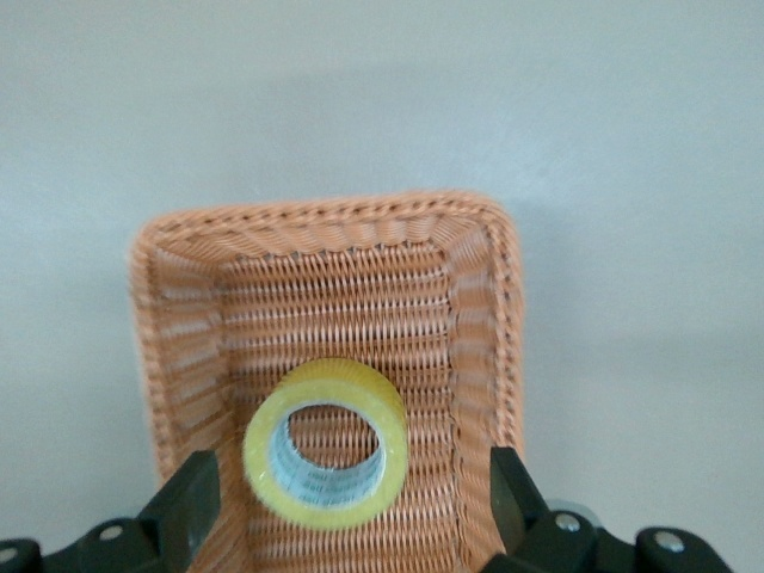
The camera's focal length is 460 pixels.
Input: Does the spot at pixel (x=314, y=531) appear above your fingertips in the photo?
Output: no
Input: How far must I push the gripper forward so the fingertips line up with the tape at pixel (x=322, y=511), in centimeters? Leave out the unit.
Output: 14.6
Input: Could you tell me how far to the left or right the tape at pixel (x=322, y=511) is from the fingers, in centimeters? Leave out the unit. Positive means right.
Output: -3.1
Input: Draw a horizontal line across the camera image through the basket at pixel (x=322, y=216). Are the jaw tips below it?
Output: yes
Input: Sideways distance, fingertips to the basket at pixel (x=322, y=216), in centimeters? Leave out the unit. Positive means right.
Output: -2.6
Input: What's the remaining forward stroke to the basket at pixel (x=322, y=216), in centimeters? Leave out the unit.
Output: 12.9
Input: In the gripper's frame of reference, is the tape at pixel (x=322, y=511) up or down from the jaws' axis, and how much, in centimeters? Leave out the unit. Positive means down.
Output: 11.4
